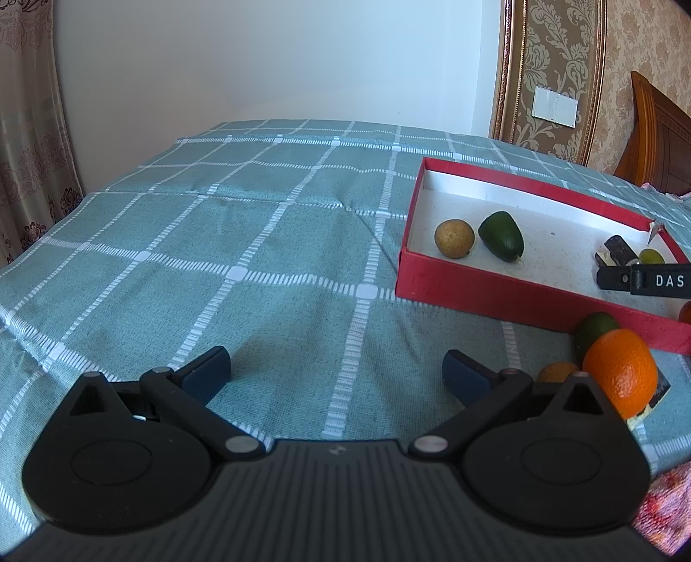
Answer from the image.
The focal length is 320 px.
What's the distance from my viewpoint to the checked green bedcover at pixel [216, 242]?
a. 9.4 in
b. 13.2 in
a
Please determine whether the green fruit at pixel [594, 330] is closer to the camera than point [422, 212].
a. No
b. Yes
b
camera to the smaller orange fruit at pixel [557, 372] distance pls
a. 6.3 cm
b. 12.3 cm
b
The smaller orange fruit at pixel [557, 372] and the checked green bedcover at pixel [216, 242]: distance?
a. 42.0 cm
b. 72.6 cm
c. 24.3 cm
c
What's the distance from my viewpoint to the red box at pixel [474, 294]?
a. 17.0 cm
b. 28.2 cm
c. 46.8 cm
a
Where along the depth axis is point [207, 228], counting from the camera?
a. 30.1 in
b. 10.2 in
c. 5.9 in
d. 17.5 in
b
